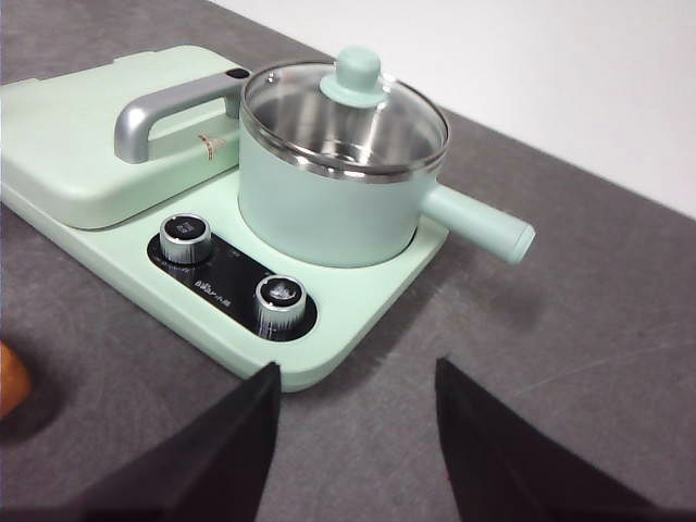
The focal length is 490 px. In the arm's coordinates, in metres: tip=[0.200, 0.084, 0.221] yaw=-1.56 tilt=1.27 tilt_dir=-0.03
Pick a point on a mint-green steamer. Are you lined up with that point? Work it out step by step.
Mint-green steamer: pixel (327, 208)
Going straight down, the gripper lands: below the image
Gap right in the image ≈ -0.008 m
Gap up in the image ≈ 0.205 m
Image right, in the arm's axes = (cos(yaw), sin(yaw)) = (cos(-1.56), sin(-1.56)) = (0.011, -1.000)
Image up, in the arm's axes = (-sin(yaw), cos(yaw)) = (1.000, 0.011)
Move = gap right · image right + gap up · image up = -0.008 · (0.011, -1.000) + 0.205 · (1.000, 0.011) = (0.205, 0.010) m
New position = tip + move = (0.200, 0.084) + (0.205, 0.010) = (0.405, 0.094) m
Distance to move = √(0.205² + 0.010²) = 0.205 m
Lined up (within 0.02 m)? 0.205 ≥ 0.02, so no
